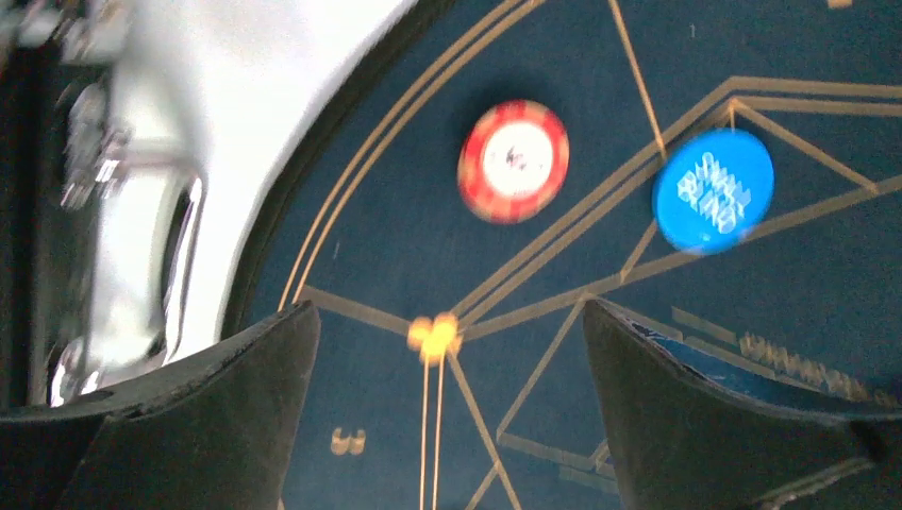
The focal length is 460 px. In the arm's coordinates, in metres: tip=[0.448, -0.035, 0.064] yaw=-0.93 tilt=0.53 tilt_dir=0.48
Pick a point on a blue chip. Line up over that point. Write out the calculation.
Blue chip: at (712, 196)
Where the gripper would land: (437, 255)
Gap right in the image ≈ 0.116 m
Gap up in the image ≈ 0.026 m
Image right, in the arm's axes = (cos(yaw), sin(yaw)) = (cos(-0.93), sin(-0.93)) = (0.598, -0.802)
Image up, in the arm's axes = (-sin(yaw), cos(yaw)) = (0.802, 0.598)
Move = gap right · image right + gap up · image up = 0.116 · (0.598, -0.802) + 0.026 · (0.802, 0.598) = (0.090, -0.077) m
Target = tip + move = (0.448, -0.035) + (0.090, -0.077) = (0.538, -0.112) m
Distance to move = √(0.090² + (-0.077)²) = 0.118 m
Lined up already (within 0.02 m)? 0.118 ≥ 0.02, so no
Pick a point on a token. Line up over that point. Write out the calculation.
Token: at (515, 153)
Where the gripper would land: (437, 255)
Gap right in the image ≈ 0.030 m
Gap up in the image ≈ 0.045 m
Image right, in the arm's axes = (cos(yaw), sin(yaw)) = (cos(-0.93), sin(-0.93)) = (0.598, -0.802)
Image up, in the arm's axes = (-sin(yaw), cos(yaw)) = (0.802, 0.598)
Move = gap right · image right + gap up · image up = 0.030 · (0.598, -0.802) + 0.045 · (0.802, 0.598) = (0.054, 0.003) m
Target = tip + move = (0.448, -0.035) + (0.054, 0.003) = (0.502, -0.032) m
Distance to move = √(0.054² + 0.003²) = 0.054 m
Lined up already (within 0.02 m)? 0.054 ≥ 0.02, so no
